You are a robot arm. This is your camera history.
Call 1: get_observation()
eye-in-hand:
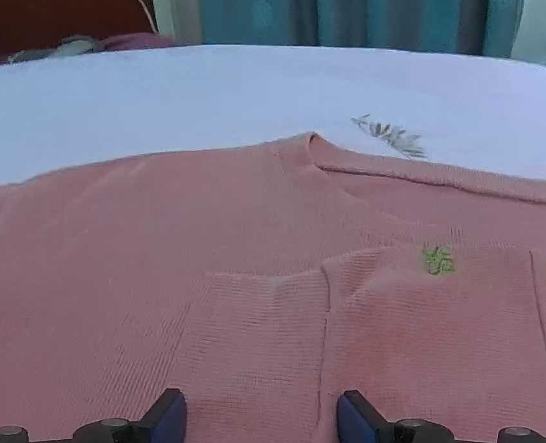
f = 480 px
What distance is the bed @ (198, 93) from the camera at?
Roughly 370 millimetres.
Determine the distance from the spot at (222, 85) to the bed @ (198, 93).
23 millimetres
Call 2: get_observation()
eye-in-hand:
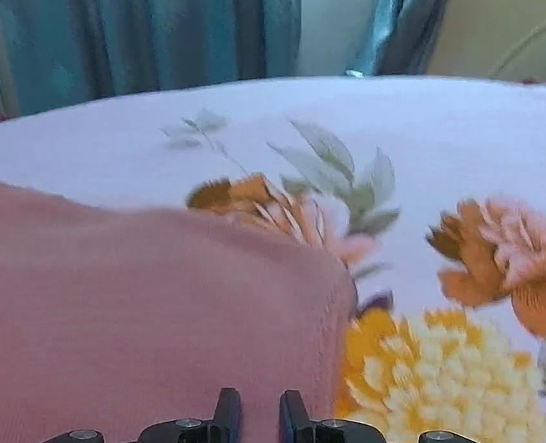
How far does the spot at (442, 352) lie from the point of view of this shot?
The spot at (442, 352) sits about 195 millimetres away.
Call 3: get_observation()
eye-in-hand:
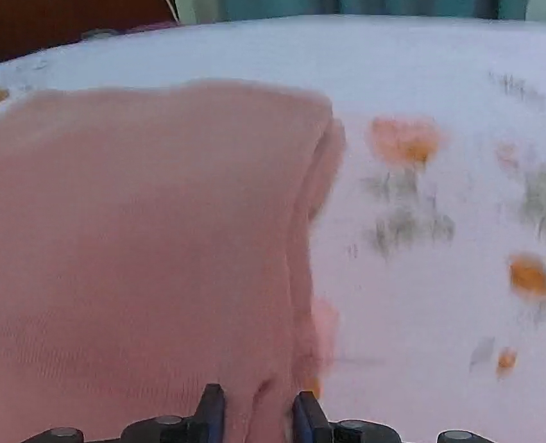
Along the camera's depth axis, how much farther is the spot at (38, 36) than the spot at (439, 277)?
1232 millimetres behind.
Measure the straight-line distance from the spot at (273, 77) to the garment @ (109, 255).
Best guess: 235 millimetres.
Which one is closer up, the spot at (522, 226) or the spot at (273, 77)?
The spot at (522, 226) is closer to the camera.
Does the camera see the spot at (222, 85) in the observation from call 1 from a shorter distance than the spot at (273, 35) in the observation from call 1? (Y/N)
Y
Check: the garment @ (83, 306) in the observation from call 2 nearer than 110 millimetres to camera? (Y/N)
N
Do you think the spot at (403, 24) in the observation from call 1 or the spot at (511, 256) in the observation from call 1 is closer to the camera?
The nearer one is the spot at (511, 256) in the observation from call 1.
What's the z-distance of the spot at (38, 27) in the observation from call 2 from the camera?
Around 1153 millimetres.
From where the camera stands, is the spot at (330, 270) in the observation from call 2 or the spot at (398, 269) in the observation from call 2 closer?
the spot at (330, 270) in the observation from call 2
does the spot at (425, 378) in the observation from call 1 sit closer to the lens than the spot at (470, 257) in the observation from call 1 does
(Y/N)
Y
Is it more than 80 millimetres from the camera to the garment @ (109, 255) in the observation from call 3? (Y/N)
Y
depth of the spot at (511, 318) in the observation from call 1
It's 175 millimetres away.
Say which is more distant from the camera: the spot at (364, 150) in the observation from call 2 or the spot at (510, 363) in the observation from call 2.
The spot at (364, 150) in the observation from call 2, it's more distant.
